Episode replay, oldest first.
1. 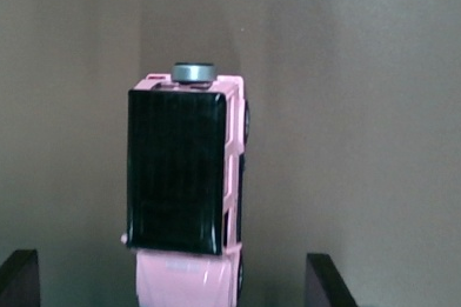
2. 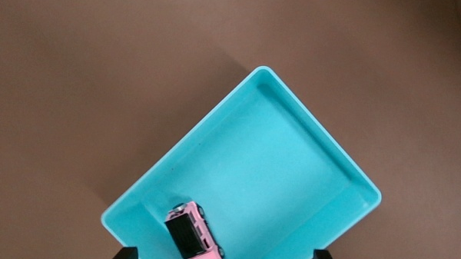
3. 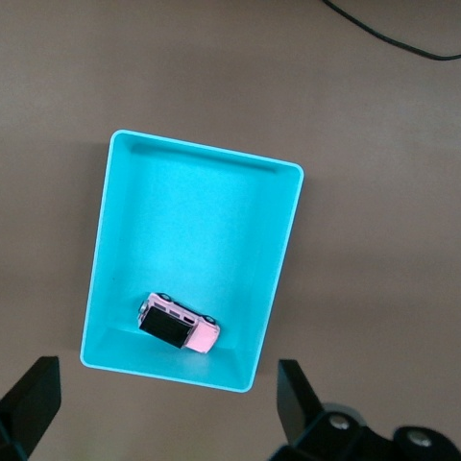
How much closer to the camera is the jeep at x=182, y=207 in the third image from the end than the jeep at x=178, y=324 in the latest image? 34.8 centimeters
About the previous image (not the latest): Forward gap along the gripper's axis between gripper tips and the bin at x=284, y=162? Approximately 31.3 centimeters
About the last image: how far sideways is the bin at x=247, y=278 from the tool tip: 9.2 centimeters to the right
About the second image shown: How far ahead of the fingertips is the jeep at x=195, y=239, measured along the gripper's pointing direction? Approximately 27.2 centimeters
